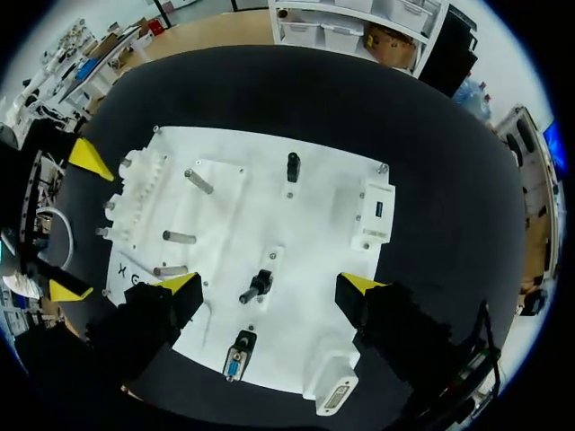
[INFO] estimated 3D distance, the board at <269, 206> to the spot at pixel <259, 319>: 9.9 centimetres.
[INFO] short black plug position in the image: <257, 285>
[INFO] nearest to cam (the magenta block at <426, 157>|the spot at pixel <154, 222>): Not found.
[INFO] camera-to-blue-faced connector at <235, 355> distance: 10.3 centimetres.
[INFO] the white socket block at <375, 215> z-depth: 13.3 centimetres.
